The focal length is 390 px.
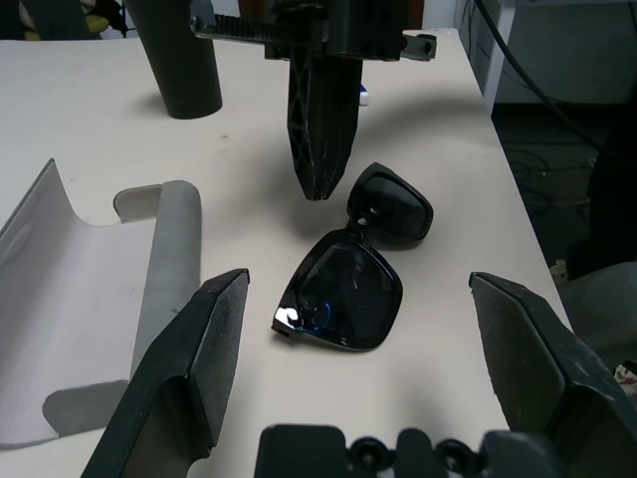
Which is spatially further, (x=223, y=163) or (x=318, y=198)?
(x=223, y=163)

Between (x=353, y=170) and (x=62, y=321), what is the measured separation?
0.21m

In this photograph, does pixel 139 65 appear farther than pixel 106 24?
No

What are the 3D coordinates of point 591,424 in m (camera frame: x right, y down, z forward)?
(0.048, 0.032, 0.067)

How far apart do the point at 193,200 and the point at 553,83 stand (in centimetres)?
216.6

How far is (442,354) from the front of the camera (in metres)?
0.17

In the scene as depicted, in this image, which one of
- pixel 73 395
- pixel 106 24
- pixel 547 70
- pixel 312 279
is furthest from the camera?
pixel 547 70

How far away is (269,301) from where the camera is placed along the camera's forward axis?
202mm

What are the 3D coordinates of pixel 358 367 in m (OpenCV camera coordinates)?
(0.018, 0.055, 0.169)

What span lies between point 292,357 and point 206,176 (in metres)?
0.19

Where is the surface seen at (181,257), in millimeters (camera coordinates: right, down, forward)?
(-73, 9, 206)

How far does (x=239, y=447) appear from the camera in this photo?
0.480 feet

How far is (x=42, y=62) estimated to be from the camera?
639 millimetres

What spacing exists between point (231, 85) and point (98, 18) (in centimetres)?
139.0

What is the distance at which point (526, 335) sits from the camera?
8.4 centimetres

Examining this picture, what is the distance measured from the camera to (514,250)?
21.6cm

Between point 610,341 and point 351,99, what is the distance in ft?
1.03

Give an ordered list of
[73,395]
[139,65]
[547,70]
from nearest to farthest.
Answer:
1. [73,395]
2. [139,65]
3. [547,70]

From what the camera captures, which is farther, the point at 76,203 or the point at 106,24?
the point at 106,24

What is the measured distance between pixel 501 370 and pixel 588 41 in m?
2.22

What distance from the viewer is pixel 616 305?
1.095 feet

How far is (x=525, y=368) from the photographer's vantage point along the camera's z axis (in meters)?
0.08

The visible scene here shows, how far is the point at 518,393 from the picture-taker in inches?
3.39
